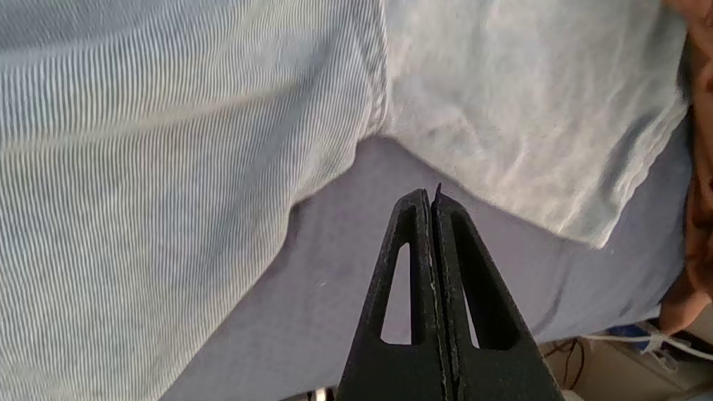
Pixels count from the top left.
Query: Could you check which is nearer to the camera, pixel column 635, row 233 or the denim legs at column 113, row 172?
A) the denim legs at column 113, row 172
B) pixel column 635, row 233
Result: A)
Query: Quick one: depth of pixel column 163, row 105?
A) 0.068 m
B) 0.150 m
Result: B)
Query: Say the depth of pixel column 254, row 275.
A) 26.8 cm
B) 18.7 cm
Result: B)
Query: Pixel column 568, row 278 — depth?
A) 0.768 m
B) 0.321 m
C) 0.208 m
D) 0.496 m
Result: B)
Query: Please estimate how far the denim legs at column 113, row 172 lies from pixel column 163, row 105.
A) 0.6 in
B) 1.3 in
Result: B)
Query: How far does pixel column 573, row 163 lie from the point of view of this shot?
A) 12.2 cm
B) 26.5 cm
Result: B)
